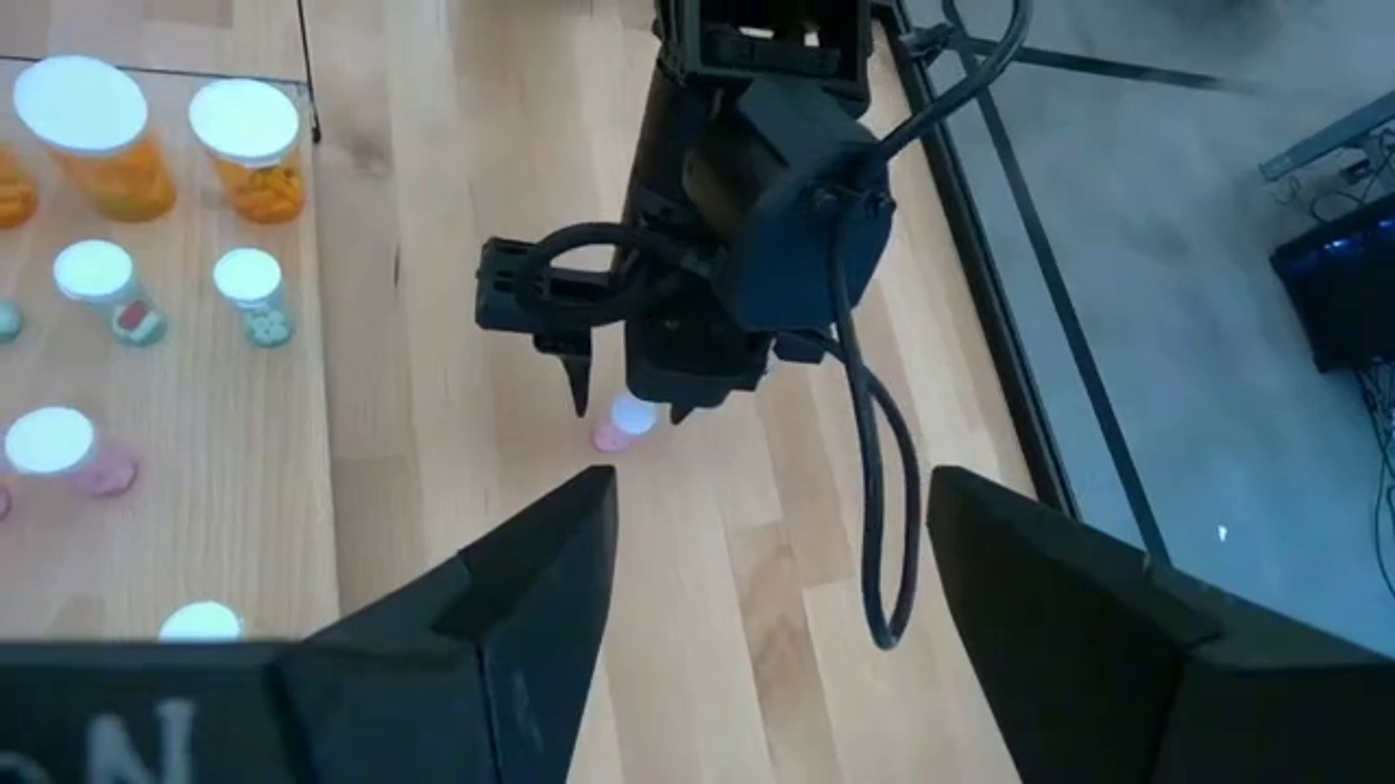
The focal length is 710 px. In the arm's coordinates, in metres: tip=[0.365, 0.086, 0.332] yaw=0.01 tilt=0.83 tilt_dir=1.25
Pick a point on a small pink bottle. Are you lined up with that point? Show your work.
Small pink bottle: pixel (55, 447)
Spot straight below the gripper: (518, 641)
Gap right in the picture ≈ -0.196 m
Gap up in the picture ≈ 0.059 m
Picture right, in the arm's axes = (cos(yaw), sin(yaw)) = (cos(0.01), sin(0.01)) = (1.000, 0.010)
Picture up, in the arm's axes = (-sin(yaw), cos(yaw)) = (-0.010, 1.000)
Move = gap right · picture right + gap up · picture up = -0.196 · (1.000, 0.010) + 0.059 · (-0.010, 1.000) = (-0.197, 0.057) m
Target = tip + move = (0.365, 0.086) + (-0.197, 0.057) = (0.168, 0.143) m
Length of the move = √((-0.197)² + 0.057²) = 0.205 m
Lined up (within 0.02 m)? 0.205 ≥ 0.02, so no
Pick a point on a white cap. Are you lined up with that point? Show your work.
White cap: pixel (79, 101)
Spot straight below the gripper: (518, 641)
Gap right in the picture ≈ -0.229 m
Gap up in the picture ≈ 0.213 m
Picture right, in the arm's axes = (cos(yaw), sin(yaw)) = (cos(0.01), sin(0.01)) = (1.000, 0.010)
Picture up, in the arm's axes = (-sin(yaw), cos(yaw)) = (-0.010, 1.000)
Move = gap right · picture right + gap up · picture up = -0.229 · (1.000, 0.010) + 0.213 · (-0.010, 1.000) = (-0.231, 0.211) m
Target = tip + move = (0.365, 0.086) + (-0.231, 0.211) = (0.134, 0.297) m
Length of the move = √((-0.231)² + 0.211²) = 0.313 m
Lined up (within 0.02 m)? 0.313 ≥ 0.02, so no
